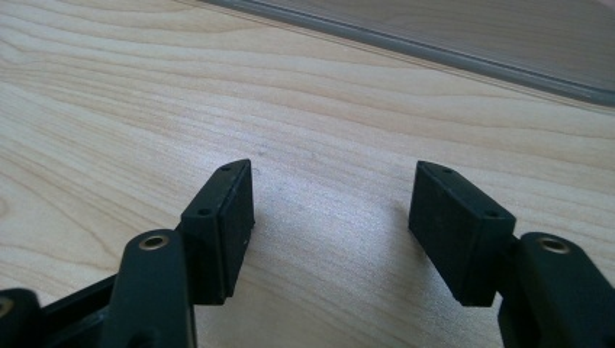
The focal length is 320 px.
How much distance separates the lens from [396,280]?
3.91 inches

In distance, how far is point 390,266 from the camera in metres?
0.102

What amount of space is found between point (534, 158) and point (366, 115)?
0.068 m

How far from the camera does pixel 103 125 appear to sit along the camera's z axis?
5.12 inches

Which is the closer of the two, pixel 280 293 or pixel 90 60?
pixel 280 293

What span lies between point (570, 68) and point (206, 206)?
0.571 feet

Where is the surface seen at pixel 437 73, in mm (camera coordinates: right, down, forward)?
(60, -46, 145)

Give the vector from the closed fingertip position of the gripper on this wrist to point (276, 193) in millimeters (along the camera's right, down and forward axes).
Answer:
(-20, 1, 2)

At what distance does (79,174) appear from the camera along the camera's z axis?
11.8 cm

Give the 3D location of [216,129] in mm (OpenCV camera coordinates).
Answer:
(-37, -18, 129)

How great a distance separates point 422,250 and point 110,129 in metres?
0.129

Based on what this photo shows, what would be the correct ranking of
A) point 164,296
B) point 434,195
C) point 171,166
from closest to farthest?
point 164,296
point 434,195
point 171,166

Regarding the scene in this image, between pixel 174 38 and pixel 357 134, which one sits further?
pixel 174 38

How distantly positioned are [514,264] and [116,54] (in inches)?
6.96

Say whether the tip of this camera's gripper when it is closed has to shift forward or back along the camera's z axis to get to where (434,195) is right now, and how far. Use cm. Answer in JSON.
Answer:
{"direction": "back", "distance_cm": 3.1}

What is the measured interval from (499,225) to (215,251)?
0.059m

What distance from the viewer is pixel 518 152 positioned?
0.124 meters

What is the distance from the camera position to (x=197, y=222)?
0.065 meters

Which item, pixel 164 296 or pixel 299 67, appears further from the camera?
pixel 299 67

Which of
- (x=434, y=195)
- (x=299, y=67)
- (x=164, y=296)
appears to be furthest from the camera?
(x=299, y=67)

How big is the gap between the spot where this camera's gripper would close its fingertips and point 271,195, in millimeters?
22

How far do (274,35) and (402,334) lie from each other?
14.0 cm

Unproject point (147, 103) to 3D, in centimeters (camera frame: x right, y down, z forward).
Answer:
(-6.9, -3.0, 13.6)

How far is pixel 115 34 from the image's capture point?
15.8 centimetres

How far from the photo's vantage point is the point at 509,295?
0.064 meters

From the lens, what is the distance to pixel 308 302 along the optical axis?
9.6cm

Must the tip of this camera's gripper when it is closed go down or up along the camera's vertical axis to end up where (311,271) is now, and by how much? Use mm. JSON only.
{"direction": "down", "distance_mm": 25}
